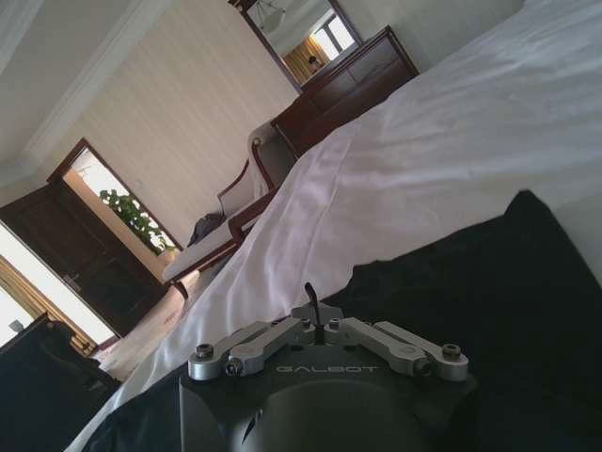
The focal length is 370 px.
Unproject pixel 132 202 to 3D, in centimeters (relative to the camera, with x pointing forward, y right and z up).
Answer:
(509.5, -228.5, 36.0)

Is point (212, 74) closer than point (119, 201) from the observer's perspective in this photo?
Yes

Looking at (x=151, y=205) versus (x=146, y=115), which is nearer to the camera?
(x=146, y=115)

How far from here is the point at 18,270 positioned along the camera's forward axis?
167.76 inches

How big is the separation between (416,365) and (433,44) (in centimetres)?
341.4

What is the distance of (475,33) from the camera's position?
284.7 cm

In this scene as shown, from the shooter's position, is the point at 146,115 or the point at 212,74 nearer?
the point at 212,74

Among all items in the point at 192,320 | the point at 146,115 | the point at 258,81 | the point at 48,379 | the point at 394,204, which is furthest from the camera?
the point at 146,115

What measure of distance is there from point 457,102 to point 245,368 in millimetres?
686

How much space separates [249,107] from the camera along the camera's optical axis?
3.56 m

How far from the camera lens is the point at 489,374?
198 millimetres

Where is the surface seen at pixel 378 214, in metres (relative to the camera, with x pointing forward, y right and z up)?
(0.486, 0.108, 0.019)

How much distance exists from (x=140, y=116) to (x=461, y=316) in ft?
13.93

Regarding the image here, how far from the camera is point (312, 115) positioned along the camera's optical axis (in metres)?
3.00

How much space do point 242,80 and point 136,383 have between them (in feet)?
11.06

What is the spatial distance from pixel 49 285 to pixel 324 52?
3.96 metres

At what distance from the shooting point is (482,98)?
1.956 feet

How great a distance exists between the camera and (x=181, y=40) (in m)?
3.44

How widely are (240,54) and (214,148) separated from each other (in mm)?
962

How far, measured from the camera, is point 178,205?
4267mm

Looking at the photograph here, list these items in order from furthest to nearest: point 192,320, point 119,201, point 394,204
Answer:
point 119,201, point 192,320, point 394,204

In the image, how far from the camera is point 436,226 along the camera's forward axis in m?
0.38

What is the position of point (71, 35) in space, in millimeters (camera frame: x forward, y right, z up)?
(3101, -1918, 1646)
